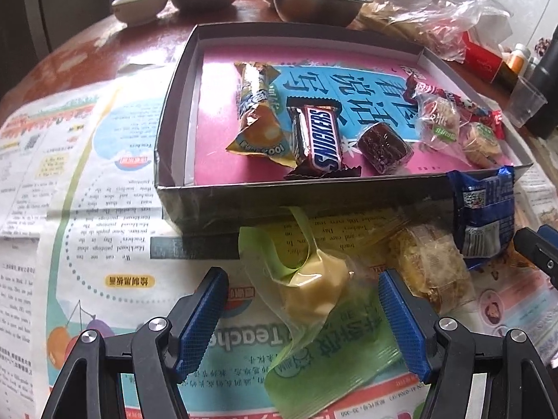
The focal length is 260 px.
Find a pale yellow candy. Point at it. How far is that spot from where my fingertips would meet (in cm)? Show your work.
Where the fingertips would meet: pixel (305, 271), depth ≈ 13.1 cm
Pale yellow candy: pixel (312, 294), depth ≈ 9.7 cm
Ahead = object depth − fingertip depth = 9.7 − 13.1 = -3.4 cm
Right of the fingertips ≈ 0.3 cm
Down from the fingertips ≈ 0.1 cm
Total distance = √(ahead² + right² + down²) = √((-3.4)² + 0.3² + 0.1²) = 3.4 cm
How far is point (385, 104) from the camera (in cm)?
22.0
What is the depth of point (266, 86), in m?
0.159
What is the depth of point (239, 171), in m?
0.146
